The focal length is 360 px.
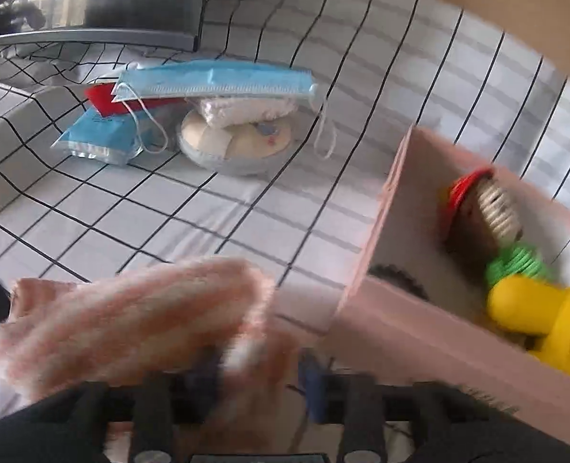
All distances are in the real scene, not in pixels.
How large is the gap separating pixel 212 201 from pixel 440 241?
0.166m

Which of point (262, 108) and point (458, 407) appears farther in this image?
point (262, 108)

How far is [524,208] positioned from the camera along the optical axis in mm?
267

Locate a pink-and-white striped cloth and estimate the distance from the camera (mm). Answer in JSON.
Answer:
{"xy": [129, 317], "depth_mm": 117}

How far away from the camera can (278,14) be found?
1.065 feet

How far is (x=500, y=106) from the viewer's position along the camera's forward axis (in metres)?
0.299

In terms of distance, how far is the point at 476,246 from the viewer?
8.95 inches

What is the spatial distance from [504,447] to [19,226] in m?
0.266

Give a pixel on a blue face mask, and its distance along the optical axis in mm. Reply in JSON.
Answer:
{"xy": [214, 81], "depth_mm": 260}

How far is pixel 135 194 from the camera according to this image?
22.1 centimetres

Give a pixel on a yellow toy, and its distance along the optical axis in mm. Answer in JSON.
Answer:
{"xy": [562, 321], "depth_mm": 161}

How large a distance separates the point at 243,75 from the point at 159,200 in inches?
4.97

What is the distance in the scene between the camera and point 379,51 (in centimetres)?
31.9

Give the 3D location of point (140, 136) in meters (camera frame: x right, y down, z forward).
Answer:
(-0.115, -0.081, 0.265)

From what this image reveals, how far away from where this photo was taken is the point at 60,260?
175 millimetres

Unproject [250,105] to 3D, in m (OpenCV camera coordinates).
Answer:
(-0.026, -0.101, 0.269)

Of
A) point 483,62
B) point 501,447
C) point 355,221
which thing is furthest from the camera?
point 483,62

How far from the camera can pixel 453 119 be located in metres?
0.321

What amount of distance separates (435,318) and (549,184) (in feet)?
0.967

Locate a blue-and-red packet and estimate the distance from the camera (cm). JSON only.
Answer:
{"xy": [99, 133], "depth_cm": 25.1}

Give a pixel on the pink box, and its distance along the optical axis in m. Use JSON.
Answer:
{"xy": [433, 331], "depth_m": 0.143}

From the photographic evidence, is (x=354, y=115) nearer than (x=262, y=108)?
No
